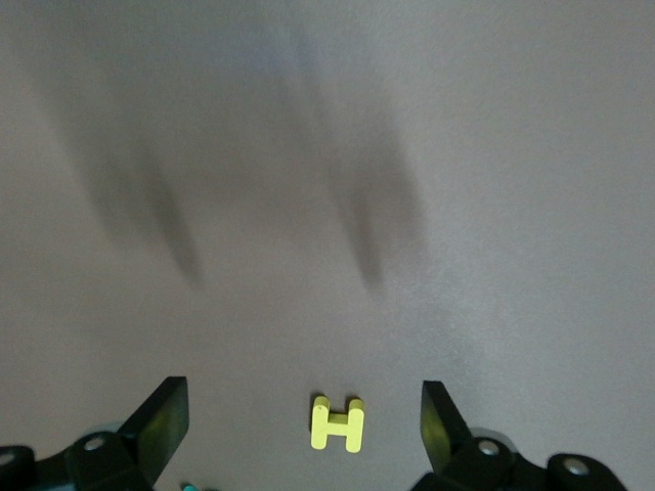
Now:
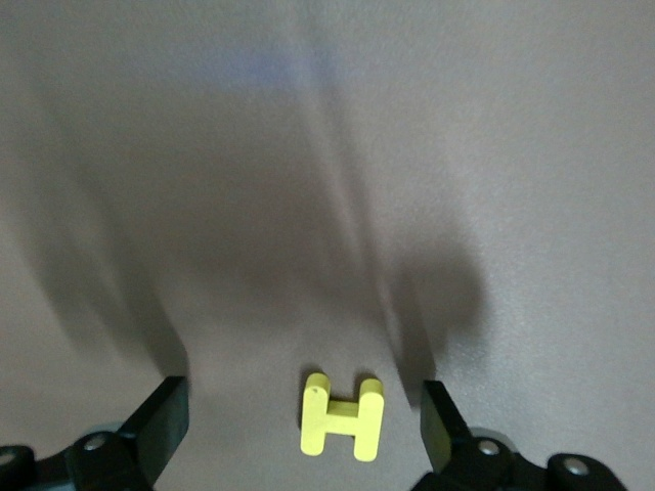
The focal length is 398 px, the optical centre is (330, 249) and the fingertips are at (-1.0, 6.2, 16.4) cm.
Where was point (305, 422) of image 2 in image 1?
[314, 428]
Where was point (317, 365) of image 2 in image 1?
[321, 391]
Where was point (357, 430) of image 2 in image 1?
[347, 432]
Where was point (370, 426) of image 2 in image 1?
[356, 429]
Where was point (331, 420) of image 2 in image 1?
[330, 426]
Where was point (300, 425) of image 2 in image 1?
[310, 429]
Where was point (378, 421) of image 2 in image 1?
[360, 427]
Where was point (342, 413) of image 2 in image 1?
[337, 422]
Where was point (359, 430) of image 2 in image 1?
[349, 432]
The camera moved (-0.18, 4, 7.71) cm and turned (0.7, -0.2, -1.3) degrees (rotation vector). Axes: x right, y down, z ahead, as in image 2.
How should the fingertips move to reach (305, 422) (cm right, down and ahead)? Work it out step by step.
In image 1: (314, 428)
Lens distortion: small
With the camera's turn undone = (314, 428) rotated by (-0.7, 0.2, 1.3) degrees = (311, 433)
Parallax in y = 433 - 422 = 11 px
Pixels from centre = 433 - 249 = 184 px
Depth = (focal length * move down - pixels from centre * move ahead) / parallax = (398 * 4 - 184 * 7.71) / 11 = (1592 - 1418.64) / 11 = 173.36 / 11 = 15.8 cm
Right of the camera = (x - centre x) * depth / focal length = (305 - 330) * 15.8 / 398 = -1.0 cm
Down from the camera = (y - centre y) * depth / focal length = (422 - 249) * 15.8 / 398 = 6.9 cm
Offset = (right, down, depth) - fingertips = (-1.0, 6.9, 15.8) - (-1.0, 6.2, 16.4) = (0.0, 0.7, -0.6) cm
Would closing now pinch that exact spot? yes
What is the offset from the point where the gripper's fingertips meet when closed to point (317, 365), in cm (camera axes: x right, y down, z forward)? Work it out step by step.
In image 1: (321, 391)
Lens distortion: small
With the camera's turn undone = (321, 391) rotated by (-0.7, 0.2, 1.3) degrees = (319, 396)
Parallax in y = 396 - 365 = 31 px
Pixels from centre = 396 - 249 = 147 px
Depth = (focal length * move down - pixels from centre * move ahead) / parallax = (398 * 4 - 147 * 7.71) / 31 = (1592 - 1133.37) / 31 = 458.63 / 31 = 14.8 cm
Right of the camera = (x - centre x) * depth / focal length = (317 - 330) * 14.8 / 398 = -0.5 cm
Down from the camera = (y - centre y) * depth / focal length = (365 - 249) * 14.8 / 398 = 4.3 cm
Offset = (right, down, depth) - fingertips = (-0.5, 4.3, 14.8) - (-1.0, 6.2, 16.4) = (0.5, -1.9, -1.6) cm
Would closing now pinch that exact spot? no
